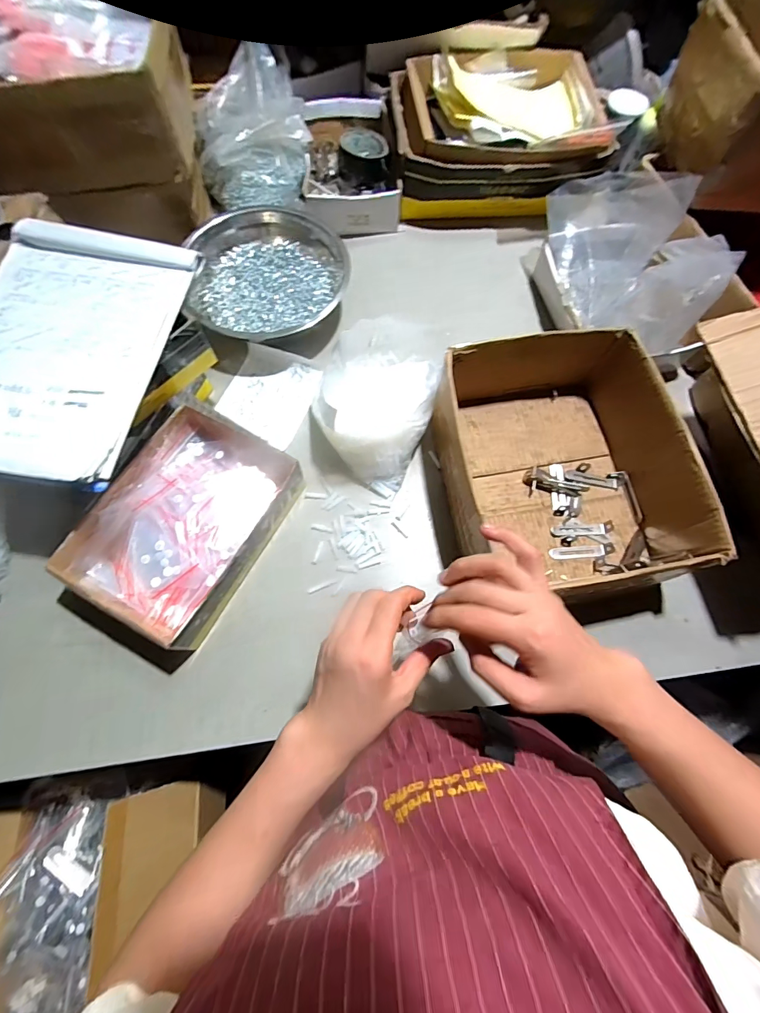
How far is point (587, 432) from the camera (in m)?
0.469
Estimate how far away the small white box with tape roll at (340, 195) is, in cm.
72.8
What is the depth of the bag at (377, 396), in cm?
56.7
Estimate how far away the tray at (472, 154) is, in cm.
67.8
